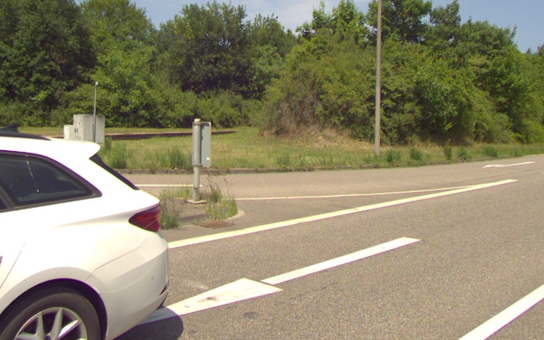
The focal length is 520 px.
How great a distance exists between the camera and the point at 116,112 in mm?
41360

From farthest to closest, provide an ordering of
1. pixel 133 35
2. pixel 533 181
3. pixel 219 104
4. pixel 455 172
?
pixel 133 35, pixel 219 104, pixel 455 172, pixel 533 181

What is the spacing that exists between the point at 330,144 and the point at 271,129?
4.72m

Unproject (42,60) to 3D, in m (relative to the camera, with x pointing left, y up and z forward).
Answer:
(19.41, 8.86, 41.13)

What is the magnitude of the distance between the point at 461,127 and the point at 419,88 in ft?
17.0

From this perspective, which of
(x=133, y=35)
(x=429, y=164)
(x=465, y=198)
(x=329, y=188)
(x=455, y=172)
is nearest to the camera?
(x=465, y=198)

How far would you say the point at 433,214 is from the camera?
30.0 ft

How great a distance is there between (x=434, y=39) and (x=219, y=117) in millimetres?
21844

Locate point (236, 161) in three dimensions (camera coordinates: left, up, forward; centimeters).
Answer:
(115, 25, 1683)

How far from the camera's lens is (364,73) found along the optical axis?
27.4 meters

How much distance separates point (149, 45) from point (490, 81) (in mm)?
33286

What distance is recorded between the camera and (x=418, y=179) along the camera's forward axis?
1509 centimetres

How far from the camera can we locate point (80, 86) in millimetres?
40176

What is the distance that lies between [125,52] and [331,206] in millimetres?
42286

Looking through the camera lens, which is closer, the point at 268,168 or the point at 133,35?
the point at 268,168

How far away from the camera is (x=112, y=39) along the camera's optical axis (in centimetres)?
4907

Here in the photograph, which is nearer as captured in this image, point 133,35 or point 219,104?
point 219,104

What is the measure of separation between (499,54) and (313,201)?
36502 mm

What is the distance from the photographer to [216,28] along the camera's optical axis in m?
53.1

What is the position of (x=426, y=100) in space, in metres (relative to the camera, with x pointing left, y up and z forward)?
(-8.10, 3.58, 28.51)

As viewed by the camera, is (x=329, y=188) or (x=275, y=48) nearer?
(x=329, y=188)

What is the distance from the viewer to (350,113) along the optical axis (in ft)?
89.1

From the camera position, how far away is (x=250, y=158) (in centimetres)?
1870
